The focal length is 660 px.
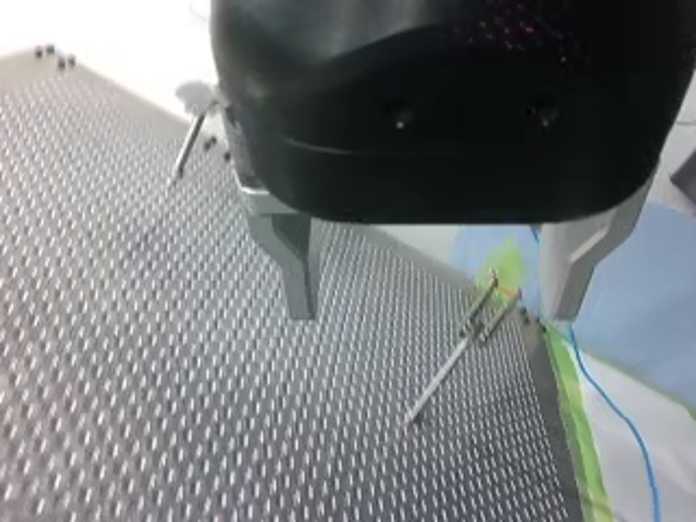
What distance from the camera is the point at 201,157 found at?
897 mm

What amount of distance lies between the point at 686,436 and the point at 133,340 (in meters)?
0.815

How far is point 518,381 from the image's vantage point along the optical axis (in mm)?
813

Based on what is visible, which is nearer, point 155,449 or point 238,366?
point 155,449

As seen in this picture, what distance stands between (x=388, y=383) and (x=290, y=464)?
0.595 ft

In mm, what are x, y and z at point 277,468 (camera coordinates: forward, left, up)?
(505, 54, -159)

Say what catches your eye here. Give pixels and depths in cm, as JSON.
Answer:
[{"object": "thin clip post", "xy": [451, 364], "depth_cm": 61.2}]

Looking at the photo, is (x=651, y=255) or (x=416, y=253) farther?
(x=651, y=255)

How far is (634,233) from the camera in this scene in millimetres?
1337

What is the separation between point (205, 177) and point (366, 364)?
1.110 feet

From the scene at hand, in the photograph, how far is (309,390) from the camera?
60.2cm

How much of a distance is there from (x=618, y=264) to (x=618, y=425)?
0.508 metres

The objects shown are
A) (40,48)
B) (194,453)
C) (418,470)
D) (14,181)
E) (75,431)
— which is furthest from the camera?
(40,48)

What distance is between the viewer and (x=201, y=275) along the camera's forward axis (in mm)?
670

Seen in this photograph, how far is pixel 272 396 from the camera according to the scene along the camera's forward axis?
570 mm

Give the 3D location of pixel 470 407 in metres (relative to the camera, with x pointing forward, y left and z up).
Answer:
(0.710, -0.134, -0.160)

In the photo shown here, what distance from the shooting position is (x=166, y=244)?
68.6 cm

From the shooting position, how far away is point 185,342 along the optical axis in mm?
576
